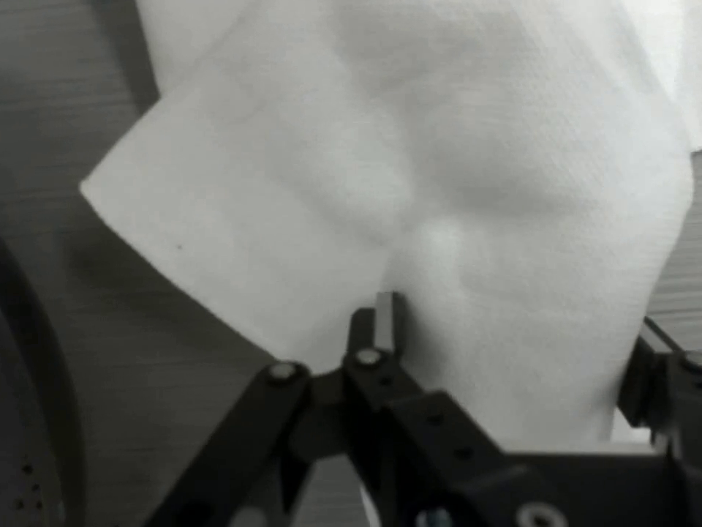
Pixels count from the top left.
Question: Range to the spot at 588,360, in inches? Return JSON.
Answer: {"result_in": 5.0}

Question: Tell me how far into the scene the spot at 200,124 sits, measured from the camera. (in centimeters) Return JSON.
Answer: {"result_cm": 15.8}

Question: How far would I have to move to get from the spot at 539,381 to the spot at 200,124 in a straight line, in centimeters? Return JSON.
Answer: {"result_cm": 11.7}

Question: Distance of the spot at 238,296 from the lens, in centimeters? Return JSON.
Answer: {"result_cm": 17.0}

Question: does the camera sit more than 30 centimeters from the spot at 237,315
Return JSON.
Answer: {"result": false}

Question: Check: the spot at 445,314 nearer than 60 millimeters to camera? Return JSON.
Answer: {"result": false}

